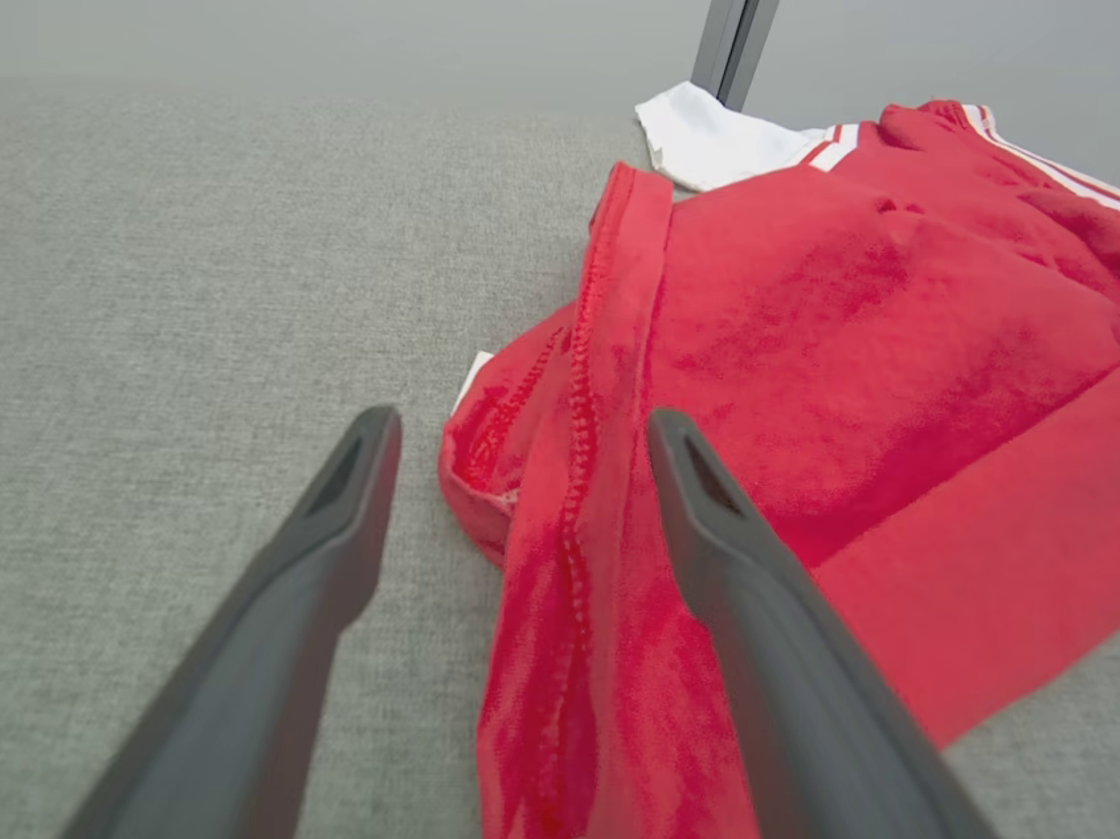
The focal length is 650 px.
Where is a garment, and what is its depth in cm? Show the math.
Location: (1026, 376)
Opposite edges: (697, 196), (1007, 703)
Span in pixels = sqrt((1007 - 697)**2 + (703 - 196)**2) = 594 px
True span ~ 12.9 cm
Distance from the camera = focal length * true span / span in pixels = 650 * 12.9 / 594 = 14.1 cm
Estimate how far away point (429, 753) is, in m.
0.112
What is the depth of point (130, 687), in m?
0.114
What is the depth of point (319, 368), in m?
0.170
